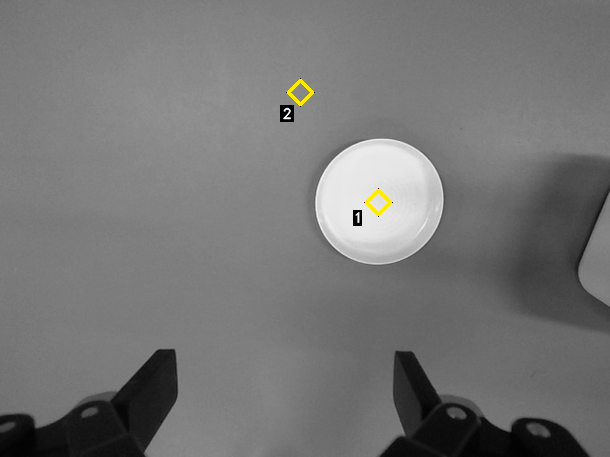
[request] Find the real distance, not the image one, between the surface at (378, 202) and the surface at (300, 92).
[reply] About 19.5 cm
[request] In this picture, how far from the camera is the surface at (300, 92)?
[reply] About 52.5 cm
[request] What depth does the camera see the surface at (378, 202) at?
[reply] About 55.1 cm
